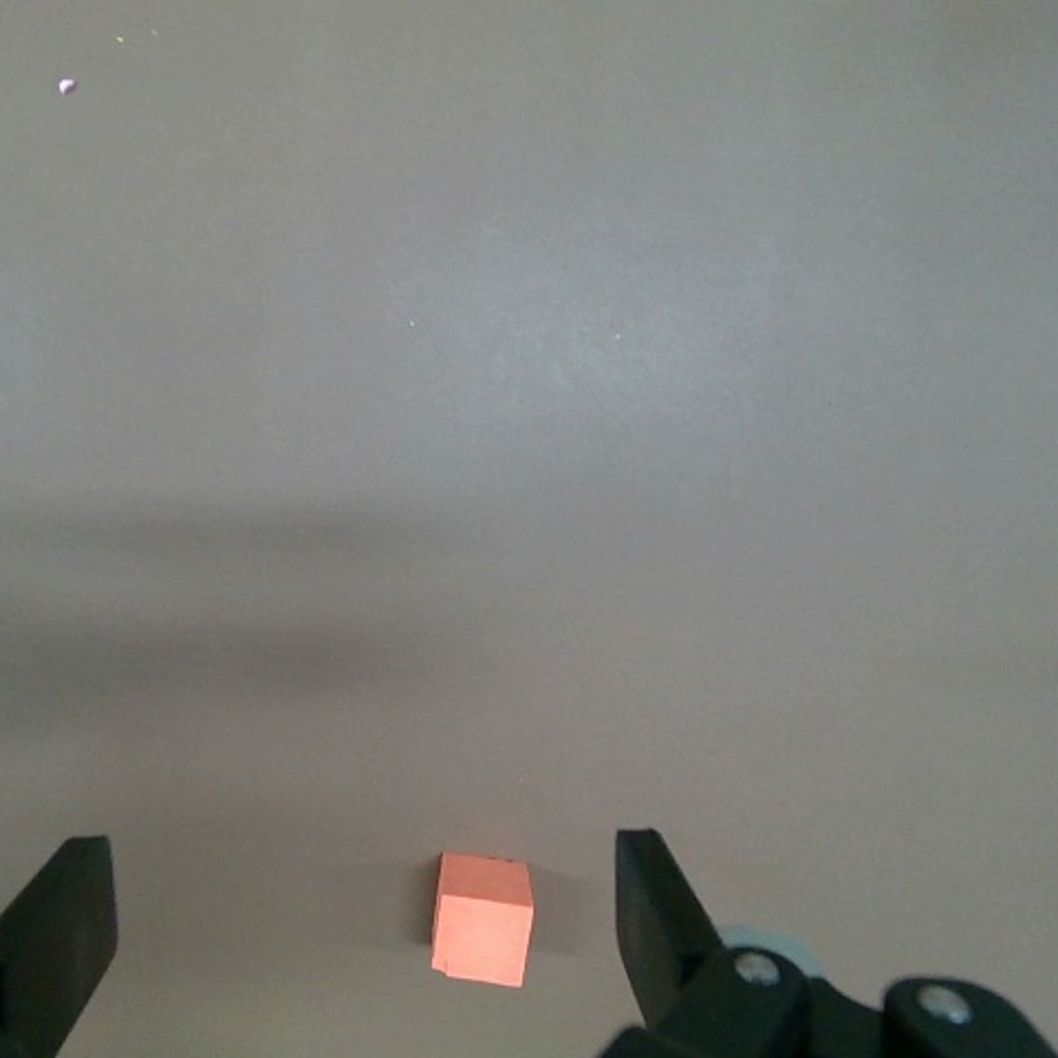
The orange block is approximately 2.4 inches in width.
